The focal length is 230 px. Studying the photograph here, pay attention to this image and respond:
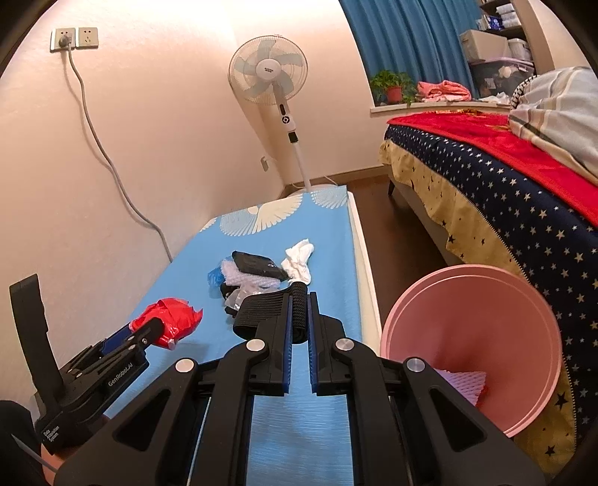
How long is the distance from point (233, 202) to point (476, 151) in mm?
871

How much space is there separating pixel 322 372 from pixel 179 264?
1.791 feet

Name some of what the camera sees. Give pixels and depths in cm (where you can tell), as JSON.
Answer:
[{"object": "dark floor strip", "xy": [388, 239], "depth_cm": 97.6}, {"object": "pink foam net", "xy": [467, 381]}, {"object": "bed", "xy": [504, 179]}, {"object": "pink bin", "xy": [467, 329], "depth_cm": 28.8}, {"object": "standing fan", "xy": [272, 75], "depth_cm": 96.8}, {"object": "black ribbed elastic band", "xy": [261, 308]}]

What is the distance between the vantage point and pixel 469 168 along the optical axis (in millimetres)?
327

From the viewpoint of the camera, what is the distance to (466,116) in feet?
2.105

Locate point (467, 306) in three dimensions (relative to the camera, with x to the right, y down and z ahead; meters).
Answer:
(0.262, 0.094, 0.277)

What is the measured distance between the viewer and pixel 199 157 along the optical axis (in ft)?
2.370

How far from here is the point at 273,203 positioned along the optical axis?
2.176ft

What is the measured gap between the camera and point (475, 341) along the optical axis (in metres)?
0.278

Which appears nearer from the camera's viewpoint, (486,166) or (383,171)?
(486,166)

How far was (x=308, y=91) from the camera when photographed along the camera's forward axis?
1277 mm

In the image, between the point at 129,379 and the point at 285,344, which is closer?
the point at 285,344

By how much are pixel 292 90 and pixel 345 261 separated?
46.39 inches

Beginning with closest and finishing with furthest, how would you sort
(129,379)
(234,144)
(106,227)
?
(129,379)
(106,227)
(234,144)

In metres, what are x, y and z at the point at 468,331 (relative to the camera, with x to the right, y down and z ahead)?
(0.283, 0.143, 0.287)

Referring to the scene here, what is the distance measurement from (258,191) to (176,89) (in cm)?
72.1

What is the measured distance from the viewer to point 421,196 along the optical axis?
0.656 meters

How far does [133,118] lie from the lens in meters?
0.417
